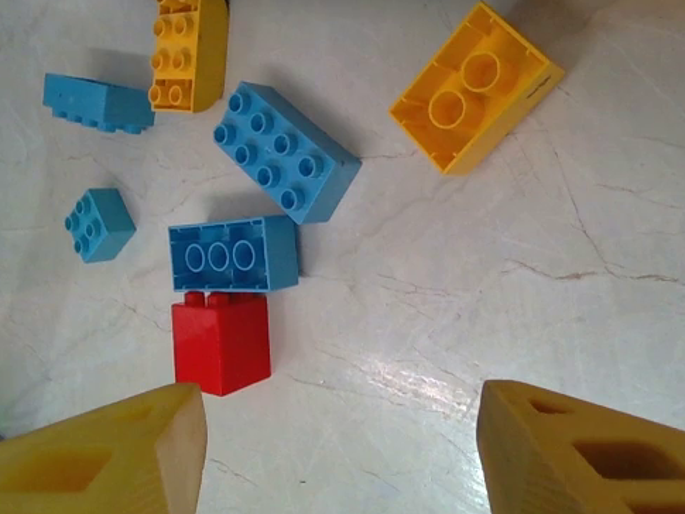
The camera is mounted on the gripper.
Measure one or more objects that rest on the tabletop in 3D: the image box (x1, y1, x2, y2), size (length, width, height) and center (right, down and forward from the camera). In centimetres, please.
- yellow toy brick: [390, 1, 564, 175]; [4.7, 3.4, 2.4]; [4.6, -5.4, 18.5] cm
- blue toy brick: [213, 82, 362, 225]; [6.4, 3.3, 2.4]; [-2.3, -4.6, 23.4] cm
- blue toy brick: [169, 216, 299, 292]; [6.6, 3.2, 2.4]; [-4.9, -0.1, 25.8] cm

